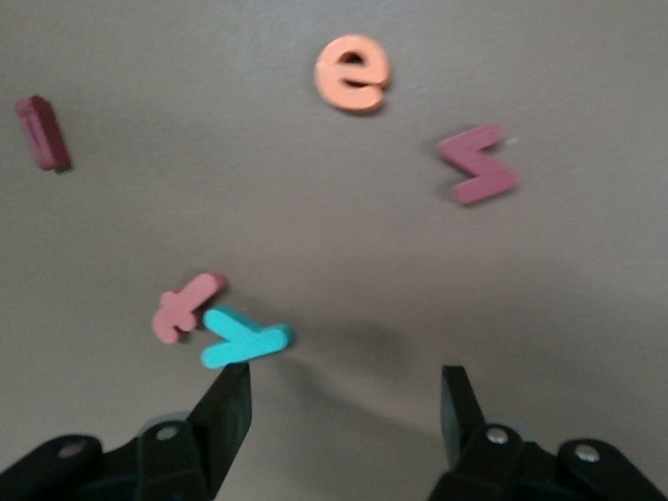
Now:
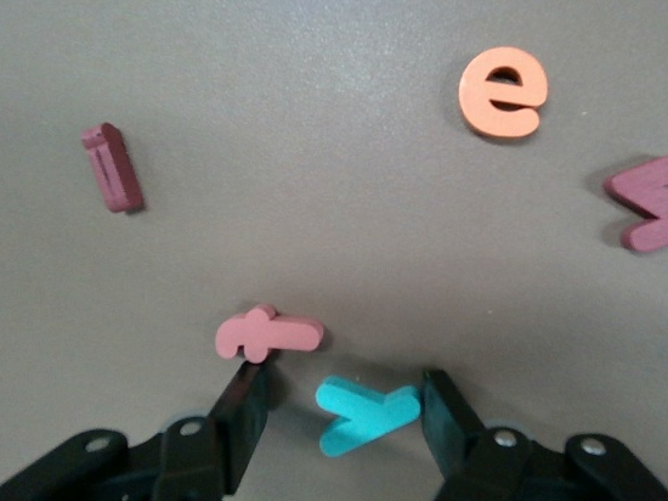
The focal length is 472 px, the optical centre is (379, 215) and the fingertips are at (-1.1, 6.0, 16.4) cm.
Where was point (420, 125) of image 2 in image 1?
[291, 100]
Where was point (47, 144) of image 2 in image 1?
out of view
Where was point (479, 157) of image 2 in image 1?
[337, 127]
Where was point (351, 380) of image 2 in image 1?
[235, 309]
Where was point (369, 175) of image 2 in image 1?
[253, 142]
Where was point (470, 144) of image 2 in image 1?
[330, 116]
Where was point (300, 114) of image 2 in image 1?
[197, 90]
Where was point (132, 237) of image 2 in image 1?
[62, 193]
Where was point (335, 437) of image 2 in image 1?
[219, 356]
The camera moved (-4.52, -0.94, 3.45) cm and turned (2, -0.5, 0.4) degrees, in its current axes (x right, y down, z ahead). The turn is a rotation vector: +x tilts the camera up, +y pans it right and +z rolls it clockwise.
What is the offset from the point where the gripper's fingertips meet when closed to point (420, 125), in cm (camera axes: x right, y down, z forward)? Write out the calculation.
In image 1: (291, 100)
Lens distortion: small
Corrected for the turn = (291, 100) rotated by (-2, 0.5, -0.4) degrees = (295, 118)
Parallax in x = 295 - 420 = -125 px
Pixels from centre = 295 - 379 = -84 px
Depth = (focal length * move right - pixels from centre * move ahead) / parallax = (472 * (-4.52) - (-84) * 3.45) / (-125) = (-2133.44 - (-289.8)) / (-125) = -1843.64 / (-125) = 14.7 cm
Right of the camera = (x - centre x) * depth / focal length = (420 - 379) * 14.7 / 472 = 1.3 cm
Down from the camera = (y - centre y) * depth / focal length = (125 - 215) * 14.7 / 472 = -2.8 cm
From the fingertips = (right, down, depth) - fingertips = (1.3, -2.8, 14.7) - (-1.1, 6.0, 16.4) = (2.4, -8.8, -1.7) cm
Between the fingers? no
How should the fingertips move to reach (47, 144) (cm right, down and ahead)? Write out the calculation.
In image 1: out of view, so can't triangulate
Estimated depth: about 16.0 cm
Right of the camera: about -11.4 cm
Down from the camera: about -2.5 cm
From the fingertips = (right, down, depth) - fingertips = (-11.4, -2.5, 16.0) - (-1.1, 6.0, 16.4) = (-10.3, -8.5, -0.4) cm
Between the fingers? no
